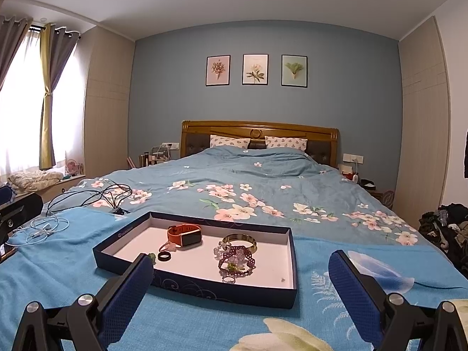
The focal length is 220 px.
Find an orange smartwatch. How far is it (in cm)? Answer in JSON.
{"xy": [184, 235], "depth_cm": 36.7}
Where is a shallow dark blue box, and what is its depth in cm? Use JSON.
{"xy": [203, 291], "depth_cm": 24.7}
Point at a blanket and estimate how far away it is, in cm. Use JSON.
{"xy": [203, 349], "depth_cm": 17.5}
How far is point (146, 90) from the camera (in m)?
2.55
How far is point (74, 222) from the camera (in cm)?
40.8
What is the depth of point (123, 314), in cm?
7.1
